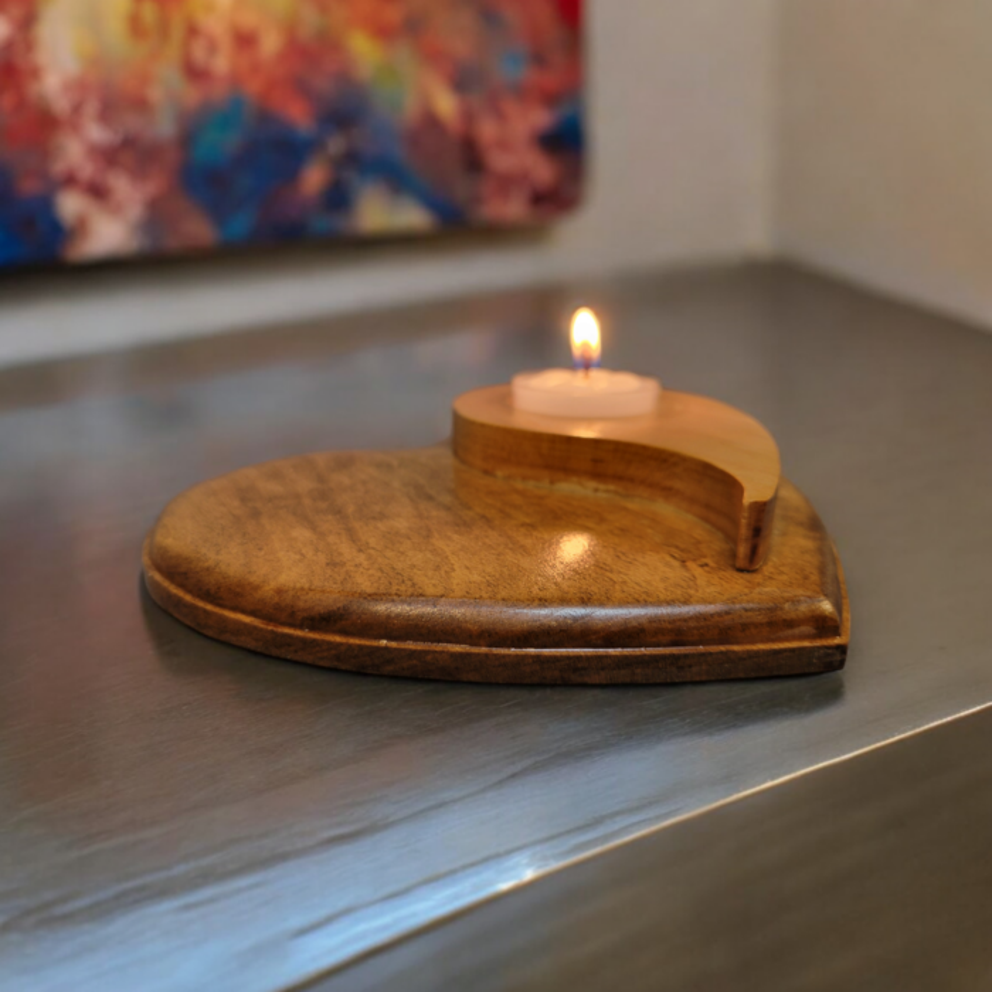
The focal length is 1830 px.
Looking at the tealight candle, how wide is it?
1) 12 mm
2) 26 mm
3) 18 mm
4) 39 mm
4) 39 mm
how long is the thing, the wooden heart-shaped tealight holder
1) 165 mm
2) 39 mm
3) 102 mm
4) 63 mm
1) 165 mm
Give the depth of the tealight candle relative to the camera.
1) 484 mm
2) 201 mm
3) 753 mm
4) 312 mm
1) 484 mm
What distance is the wooden heart-shaped tealight holder from the camera at?
1) 1891 mm
2) 437 mm
3) 909 mm
4) 3936 mm
2) 437 mm
The tealight candle located at (584, 383) is how far from the wooden heart-shaped tealight holder located at (517, 556)?
1) 68 mm
2) 28 mm
3) 105 mm
4) 44 mm
1) 68 mm
